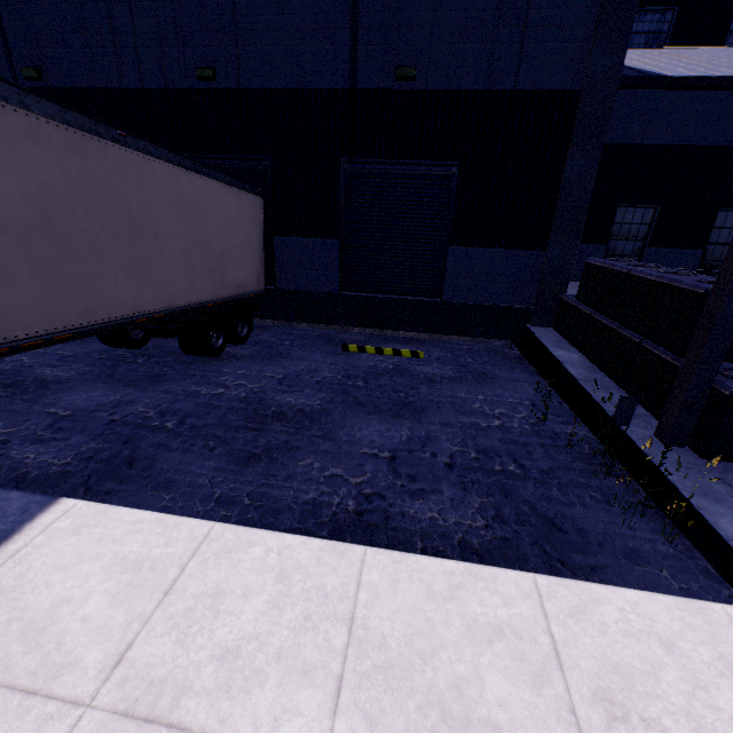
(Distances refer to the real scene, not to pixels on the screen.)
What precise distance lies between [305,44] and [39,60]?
7344 mm

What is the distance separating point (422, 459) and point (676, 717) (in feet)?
10.6

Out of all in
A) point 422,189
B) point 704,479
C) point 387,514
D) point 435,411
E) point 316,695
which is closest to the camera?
point 316,695

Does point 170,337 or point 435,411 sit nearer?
point 435,411

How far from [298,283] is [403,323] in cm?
336

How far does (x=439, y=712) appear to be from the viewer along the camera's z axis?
1.92 metres

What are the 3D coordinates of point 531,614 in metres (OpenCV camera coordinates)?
(1.10, 1.64, 2.43)

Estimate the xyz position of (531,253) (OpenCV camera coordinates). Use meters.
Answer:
(4.37, -2.98, 9.68)

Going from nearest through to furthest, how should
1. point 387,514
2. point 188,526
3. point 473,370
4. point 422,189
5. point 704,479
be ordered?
point 188,526 < point 387,514 < point 704,479 < point 473,370 < point 422,189

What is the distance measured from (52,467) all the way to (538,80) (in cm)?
1158

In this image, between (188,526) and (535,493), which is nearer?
(188,526)

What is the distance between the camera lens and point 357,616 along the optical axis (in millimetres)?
2363

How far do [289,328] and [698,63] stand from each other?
42.7ft

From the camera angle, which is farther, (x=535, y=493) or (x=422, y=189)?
(x=422, y=189)

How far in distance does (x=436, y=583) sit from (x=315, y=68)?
1095 centimetres

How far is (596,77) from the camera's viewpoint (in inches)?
316

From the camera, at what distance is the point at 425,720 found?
1888 millimetres

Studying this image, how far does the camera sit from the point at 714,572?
345 cm

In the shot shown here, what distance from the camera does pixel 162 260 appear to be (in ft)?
21.1

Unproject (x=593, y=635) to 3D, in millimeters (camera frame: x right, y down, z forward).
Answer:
(1441, 1702, 2322)

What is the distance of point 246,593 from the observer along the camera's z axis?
97.3 inches

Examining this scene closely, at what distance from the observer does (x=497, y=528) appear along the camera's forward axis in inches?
151

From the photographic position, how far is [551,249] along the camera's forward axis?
9391 millimetres
